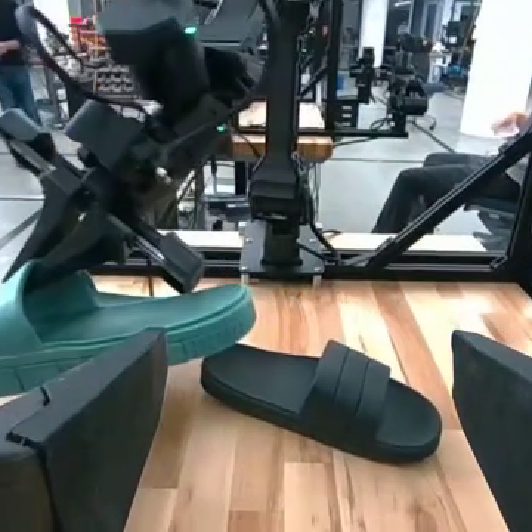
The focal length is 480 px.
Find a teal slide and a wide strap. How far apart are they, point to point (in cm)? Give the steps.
Teal slide: pixel (9, 337), depth ≈ 29.5 cm
Wide strap: pixel (345, 404), depth ≈ 42.3 cm
Offset across the image ≈ 23.9 cm
Depth offset = 42.3 - 29.5 = 12.8 cm
Total distance = √(offset across the image² + depth offset²) = √(23.9² + 12.8²) = 27.1 cm
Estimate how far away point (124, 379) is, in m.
0.081
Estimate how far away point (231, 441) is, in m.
0.444
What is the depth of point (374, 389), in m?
0.434
